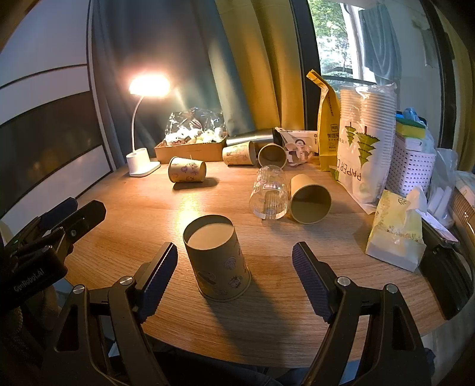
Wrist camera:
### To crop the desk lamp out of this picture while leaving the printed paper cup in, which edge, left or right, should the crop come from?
Left

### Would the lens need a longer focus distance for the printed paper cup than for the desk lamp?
No

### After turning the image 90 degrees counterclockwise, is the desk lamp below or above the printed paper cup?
Below

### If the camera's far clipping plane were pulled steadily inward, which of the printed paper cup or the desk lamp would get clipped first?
The desk lamp

